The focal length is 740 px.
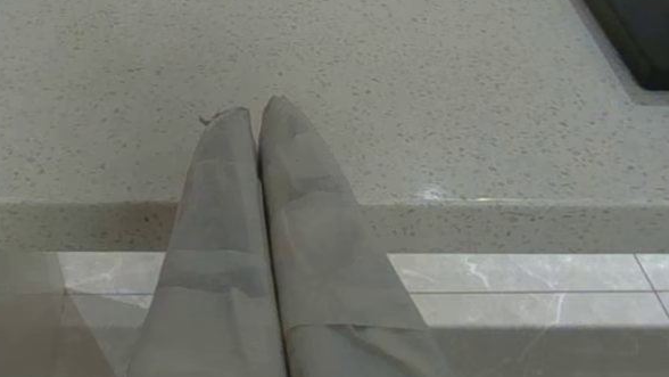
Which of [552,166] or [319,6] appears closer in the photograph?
[552,166]

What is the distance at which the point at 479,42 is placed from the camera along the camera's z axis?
506 millimetres

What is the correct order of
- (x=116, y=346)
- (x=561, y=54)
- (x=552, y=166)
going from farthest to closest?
1. (x=116, y=346)
2. (x=561, y=54)
3. (x=552, y=166)

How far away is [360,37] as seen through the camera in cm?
49.6

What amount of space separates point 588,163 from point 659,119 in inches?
2.69

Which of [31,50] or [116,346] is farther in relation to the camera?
[116,346]

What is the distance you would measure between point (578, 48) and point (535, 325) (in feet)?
3.26

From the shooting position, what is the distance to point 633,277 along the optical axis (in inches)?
60.11

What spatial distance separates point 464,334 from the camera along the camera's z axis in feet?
4.55

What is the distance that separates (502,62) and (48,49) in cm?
28.8

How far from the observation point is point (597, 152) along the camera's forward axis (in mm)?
437

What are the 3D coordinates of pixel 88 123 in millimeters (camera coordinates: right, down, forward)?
(-139, -37, 401)

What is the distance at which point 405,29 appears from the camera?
1.677 ft

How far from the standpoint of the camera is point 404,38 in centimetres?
50.2

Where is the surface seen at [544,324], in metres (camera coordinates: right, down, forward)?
(0.365, 0.243, 1.428)

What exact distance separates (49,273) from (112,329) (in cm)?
16.4

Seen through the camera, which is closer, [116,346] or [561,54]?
[561,54]

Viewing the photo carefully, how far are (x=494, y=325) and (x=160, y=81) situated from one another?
1.09 m

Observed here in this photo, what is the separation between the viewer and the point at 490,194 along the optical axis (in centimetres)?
40.1

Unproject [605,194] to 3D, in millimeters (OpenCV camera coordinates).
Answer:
(135, 3, 412)

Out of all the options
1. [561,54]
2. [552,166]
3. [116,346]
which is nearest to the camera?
[552,166]

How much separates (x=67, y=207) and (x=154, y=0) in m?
0.20

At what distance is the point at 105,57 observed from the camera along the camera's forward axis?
44.9cm
